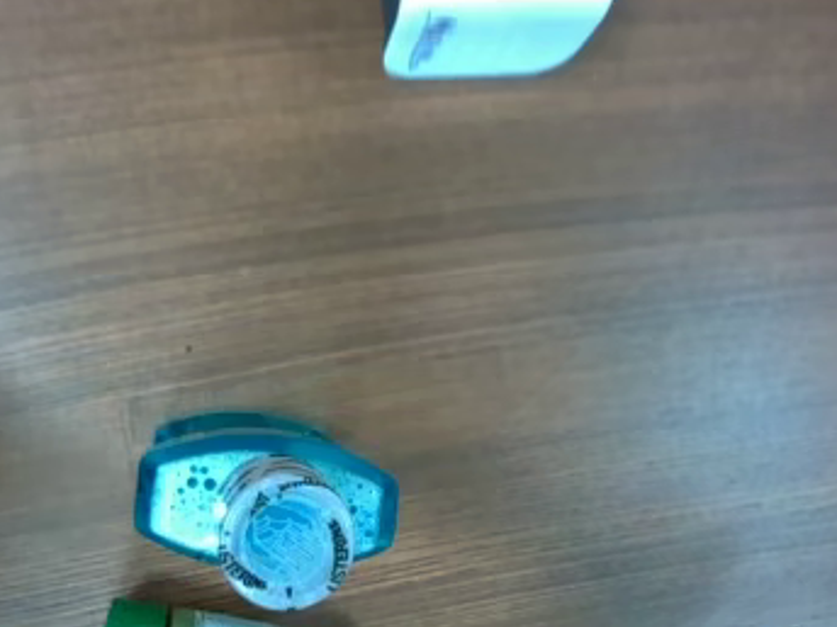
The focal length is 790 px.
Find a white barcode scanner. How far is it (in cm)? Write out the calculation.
Position in the image: (482, 20)
Opposite edges: (388, 21), (599, 21)
Size in the image = 599 − 388 = 211 px
True size ≈ 8.8 cm
Distance = focal length × true size ÷ size in the image = 790 × 8.8 ÷ 211 = 32.9 cm
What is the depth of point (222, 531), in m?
0.18
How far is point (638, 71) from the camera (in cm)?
37.5
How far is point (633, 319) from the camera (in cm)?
37.9
